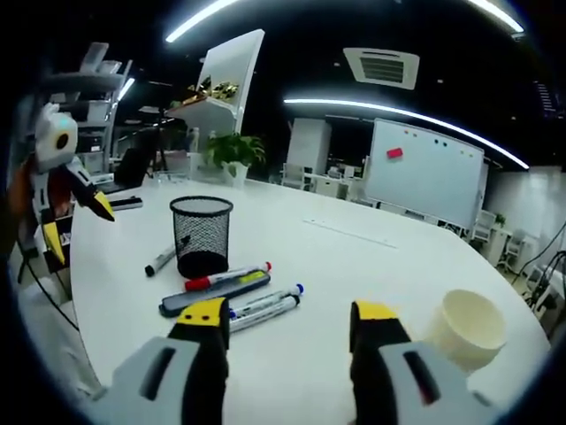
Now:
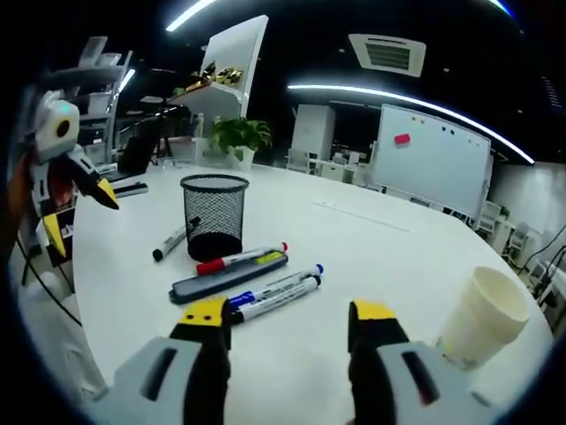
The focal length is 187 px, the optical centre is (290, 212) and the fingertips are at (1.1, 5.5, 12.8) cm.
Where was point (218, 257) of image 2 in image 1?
[205, 275]
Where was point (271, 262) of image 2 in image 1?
[253, 281]
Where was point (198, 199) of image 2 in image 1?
[185, 221]
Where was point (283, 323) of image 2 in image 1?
[261, 338]
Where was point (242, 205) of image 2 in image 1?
[228, 227]
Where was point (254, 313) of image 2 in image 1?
[233, 329]
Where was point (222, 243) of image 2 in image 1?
[209, 262]
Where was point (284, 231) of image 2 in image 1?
[272, 249]
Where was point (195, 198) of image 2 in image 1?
[183, 220]
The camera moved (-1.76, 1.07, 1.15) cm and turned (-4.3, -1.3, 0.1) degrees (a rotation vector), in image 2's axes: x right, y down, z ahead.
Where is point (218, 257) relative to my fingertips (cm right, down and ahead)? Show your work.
In image 1: (205, 275)
Lens distortion: too large to triangulate
Depth: about 21.8 cm
Right of the camera: about -9.0 cm
Down from the camera: about 5.6 cm
From the fingertips = (right, down, depth) - fingertips = (-9.0, 5.6, 21.8) - (1.1, 5.5, 12.8) = (-10.1, 0.1, 9.0) cm
Would the fingertips close on that exact spot? no
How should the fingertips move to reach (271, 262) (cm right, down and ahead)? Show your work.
In image 1: (253, 281)
Lens distortion: too large to triangulate
Depth: about 22.0 cm
Right of the camera: about -2.4 cm
Down from the camera: about 6.1 cm
From the fingertips = (right, down, depth) - fingertips = (-2.4, 6.1, 22.0) - (1.1, 5.5, 12.8) = (-3.5, 0.6, 9.2) cm
Would the fingertips close on that exact spot? no
